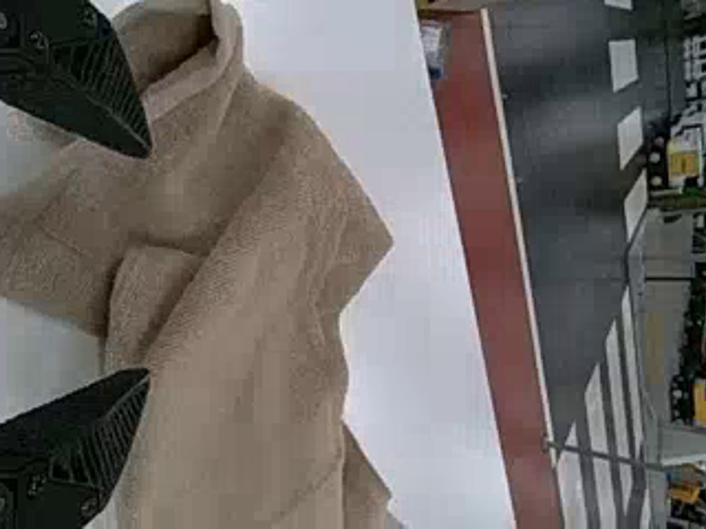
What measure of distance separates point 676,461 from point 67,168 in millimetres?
7985

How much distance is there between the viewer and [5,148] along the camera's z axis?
0.213 metres

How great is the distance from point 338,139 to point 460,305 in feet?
0.873

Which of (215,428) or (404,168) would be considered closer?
(215,428)

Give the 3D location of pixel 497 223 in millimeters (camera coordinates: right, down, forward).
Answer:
(834, -238, 2809)

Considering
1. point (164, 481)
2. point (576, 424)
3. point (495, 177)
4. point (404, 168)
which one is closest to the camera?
point (164, 481)

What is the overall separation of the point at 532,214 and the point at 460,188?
43.74 inches

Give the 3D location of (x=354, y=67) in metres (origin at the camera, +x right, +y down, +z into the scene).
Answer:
(0.000, -0.175, 0.423)

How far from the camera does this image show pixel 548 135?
366.8 cm

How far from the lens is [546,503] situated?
11.074 feet

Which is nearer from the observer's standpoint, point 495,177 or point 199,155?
point 199,155

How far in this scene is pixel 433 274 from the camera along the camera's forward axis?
0.524 metres

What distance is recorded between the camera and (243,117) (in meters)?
0.311

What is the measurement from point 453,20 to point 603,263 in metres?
3.520

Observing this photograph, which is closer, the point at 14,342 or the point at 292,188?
the point at 14,342

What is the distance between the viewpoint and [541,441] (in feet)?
10.930

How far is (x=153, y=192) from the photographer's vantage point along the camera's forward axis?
0.885 ft

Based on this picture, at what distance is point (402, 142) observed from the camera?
0.482 m

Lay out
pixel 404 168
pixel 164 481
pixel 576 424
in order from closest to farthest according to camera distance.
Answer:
pixel 164 481 < pixel 404 168 < pixel 576 424

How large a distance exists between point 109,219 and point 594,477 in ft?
16.536

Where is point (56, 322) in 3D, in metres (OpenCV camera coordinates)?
(-0.147, 0.029, 0.229)

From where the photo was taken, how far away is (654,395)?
6860mm

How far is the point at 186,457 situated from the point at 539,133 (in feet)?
12.119
